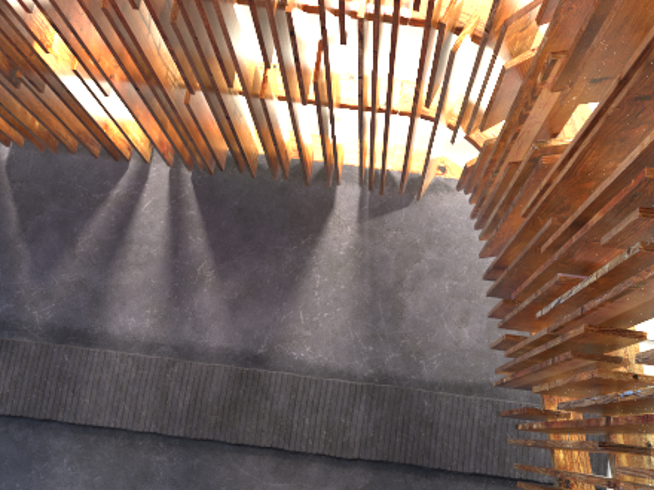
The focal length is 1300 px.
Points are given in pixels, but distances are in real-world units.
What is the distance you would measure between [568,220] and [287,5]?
136cm

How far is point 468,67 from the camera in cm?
767

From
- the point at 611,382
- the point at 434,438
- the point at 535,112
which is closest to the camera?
the point at 611,382

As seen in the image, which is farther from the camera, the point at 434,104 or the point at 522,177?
the point at 434,104

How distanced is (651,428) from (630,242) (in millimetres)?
534

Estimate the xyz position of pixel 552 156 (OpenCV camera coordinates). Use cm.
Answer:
(80, -31, 461)

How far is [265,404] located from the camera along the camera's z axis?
8.44 meters

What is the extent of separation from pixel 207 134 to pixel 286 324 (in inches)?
61.1

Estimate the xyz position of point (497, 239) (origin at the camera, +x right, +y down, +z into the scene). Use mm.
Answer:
(840, -25, 6508)

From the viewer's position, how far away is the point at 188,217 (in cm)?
862

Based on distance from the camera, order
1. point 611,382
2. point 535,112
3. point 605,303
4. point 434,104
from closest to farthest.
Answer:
point 605,303
point 611,382
point 535,112
point 434,104

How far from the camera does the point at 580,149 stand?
388 centimetres

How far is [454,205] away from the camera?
8.59 metres

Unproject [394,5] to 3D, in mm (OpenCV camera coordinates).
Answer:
(241, -856, 4646)

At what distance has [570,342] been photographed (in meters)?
4.66

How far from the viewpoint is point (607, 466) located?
27.4 feet

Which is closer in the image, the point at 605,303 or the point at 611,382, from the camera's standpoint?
the point at 605,303

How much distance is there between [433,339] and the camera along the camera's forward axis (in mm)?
8476

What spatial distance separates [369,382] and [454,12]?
13.0ft

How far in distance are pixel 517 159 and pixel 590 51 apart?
7.40 feet

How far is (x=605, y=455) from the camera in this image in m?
8.35

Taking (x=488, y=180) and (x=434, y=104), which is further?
(x=434, y=104)

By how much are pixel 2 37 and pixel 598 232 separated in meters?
3.25
